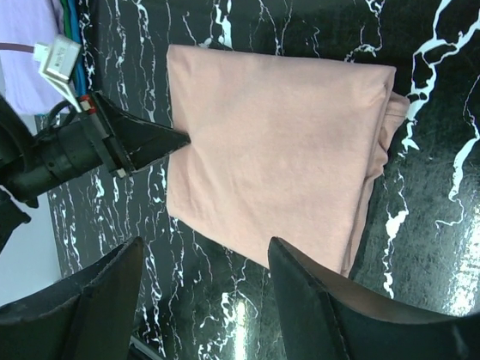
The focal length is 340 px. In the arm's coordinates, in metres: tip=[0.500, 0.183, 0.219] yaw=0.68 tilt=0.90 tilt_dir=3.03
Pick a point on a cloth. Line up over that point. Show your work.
Cloth: pixel (292, 134)
Where the gripper would land: (349, 177)
Gap right in the picture ≈ -0.054 m
Gap up in the picture ≈ 0.032 m
Picture right, in the arm's axes = (cos(yaw), sin(yaw)) = (cos(0.68), sin(0.68)) = (0.778, 0.629)
Picture up, in the arm's axes = (-sin(yaw), cos(yaw)) = (-0.629, 0.778)
Move = gap right · picture right + gap up · picture up = -0.054 · (0.778, 0.629) + 0.032 · (-0.629, 0.778) = (-0.062, -0.009) m
New position = tip + move = (0.500, 0.183) + (-0.062, -0.009) = (0.438, 0.174) m
Length of the move = √((-0.062)² + (-0.009)²) = 0.063 m
Lined up to begin with (within 0.02 m)? 0.063 ≥ 0.02, so no
